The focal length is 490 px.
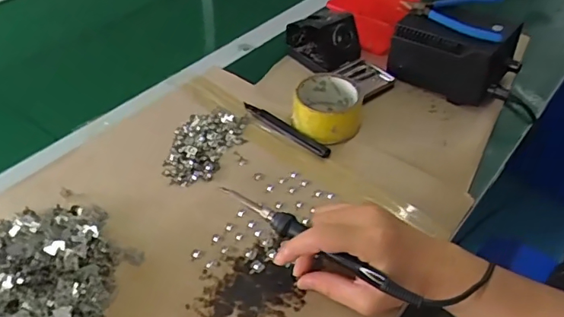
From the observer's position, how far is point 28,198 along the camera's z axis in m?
0.53

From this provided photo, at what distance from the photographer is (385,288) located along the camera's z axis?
0.40 meters

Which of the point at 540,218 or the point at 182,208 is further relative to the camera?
the point at 540,218

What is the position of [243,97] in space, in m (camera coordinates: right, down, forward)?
(-0.052, -0.083, 0.671)

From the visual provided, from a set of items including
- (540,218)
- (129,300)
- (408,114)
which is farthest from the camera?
(540,218)

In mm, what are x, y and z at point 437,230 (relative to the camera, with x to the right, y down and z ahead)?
(162, 75, 515)

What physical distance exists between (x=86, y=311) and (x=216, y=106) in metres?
0.32

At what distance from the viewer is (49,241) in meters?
0.47

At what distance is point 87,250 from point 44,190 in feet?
0.35

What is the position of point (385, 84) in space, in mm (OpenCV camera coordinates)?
(145, -104, 688)

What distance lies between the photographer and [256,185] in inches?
22.08

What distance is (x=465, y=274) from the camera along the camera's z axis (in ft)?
1.44

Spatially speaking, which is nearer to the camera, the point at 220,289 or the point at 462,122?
the point at 220,289

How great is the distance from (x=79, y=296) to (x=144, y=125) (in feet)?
0.76

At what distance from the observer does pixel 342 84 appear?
24.99 inches

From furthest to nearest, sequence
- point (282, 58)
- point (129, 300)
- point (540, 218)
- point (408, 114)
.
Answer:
point (540, 218)
point (282, 58)
point (408, 114)
point (129, 300)

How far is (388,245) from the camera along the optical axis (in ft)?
1.34

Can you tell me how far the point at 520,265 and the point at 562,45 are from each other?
0.38 m

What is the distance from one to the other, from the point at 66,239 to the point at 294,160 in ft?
0.85

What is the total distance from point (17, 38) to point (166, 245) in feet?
1.82

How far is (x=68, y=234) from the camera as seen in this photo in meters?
0.48

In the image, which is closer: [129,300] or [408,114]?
[129,300]

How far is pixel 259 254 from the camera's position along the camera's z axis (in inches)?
19.32
